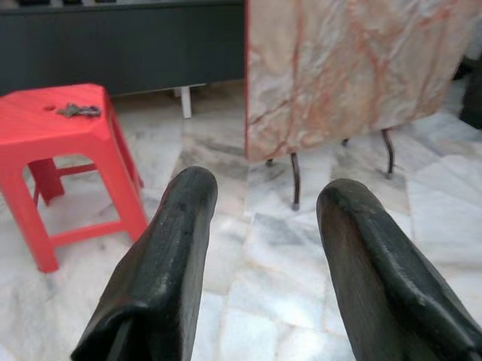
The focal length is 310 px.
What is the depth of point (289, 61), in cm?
78.3
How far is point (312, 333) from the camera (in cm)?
79.4
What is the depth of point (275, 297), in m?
0.86
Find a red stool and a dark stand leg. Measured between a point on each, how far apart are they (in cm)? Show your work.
Red stool: at (32, 109), depth ≈ 76.9 cm
Dark stand leg: at (295, 165), depth ≈ 105.2 cm
Offset in the image plane ≈ 72.3 cm
Depth offset = 105.2 - 76.9 = 28.3 cm
Straight-line distance = √(offset in the image plane² + depth offset²) = √(72.3² + 28.3²) = 77.6 cm
